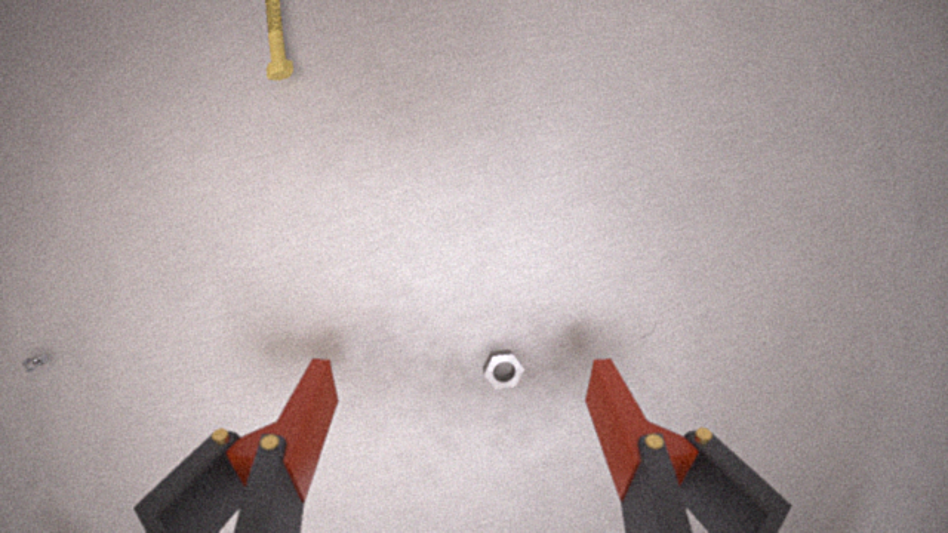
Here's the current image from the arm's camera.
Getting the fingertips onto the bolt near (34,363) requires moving 229 mm to the left, 11 mm down and 2 mm back.
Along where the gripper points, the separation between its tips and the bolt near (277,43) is 47 mm.
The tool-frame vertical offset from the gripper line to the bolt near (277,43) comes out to 112 mm up.
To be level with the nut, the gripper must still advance 18 mm.
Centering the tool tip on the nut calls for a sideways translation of 17 mm to the right.
